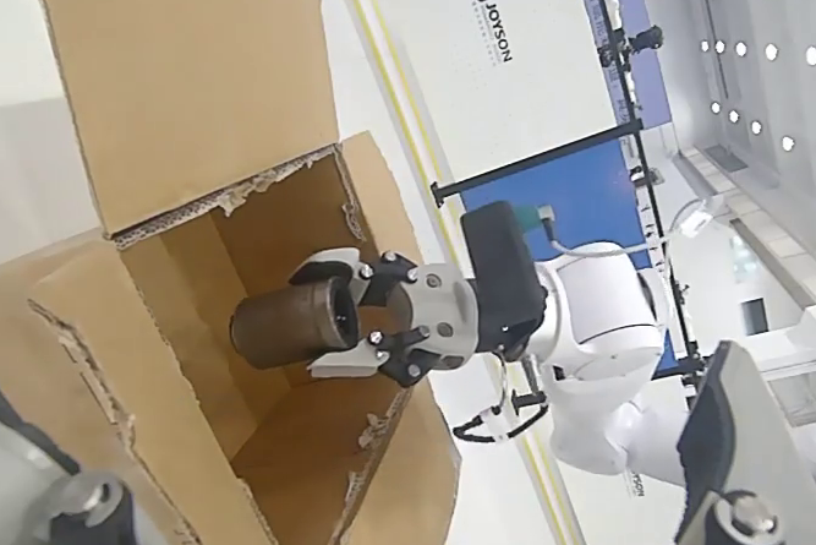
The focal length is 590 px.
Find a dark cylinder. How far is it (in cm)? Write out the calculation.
Location: (297, 323)
Opposite edges: (231, 341), (355, 308)
Span in pixels = √((355 − 231)² + (341 − 308)²) = 128 px
Real span ≈ 8.5 cm
Depth = focal length × real span / span in pixels = 590 × 8.5 / 128 = 39.2 cm
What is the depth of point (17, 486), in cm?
8.7
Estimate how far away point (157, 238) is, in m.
0.494
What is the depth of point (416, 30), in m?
2.961
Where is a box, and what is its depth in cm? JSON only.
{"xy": [297, 494], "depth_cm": 43.9}
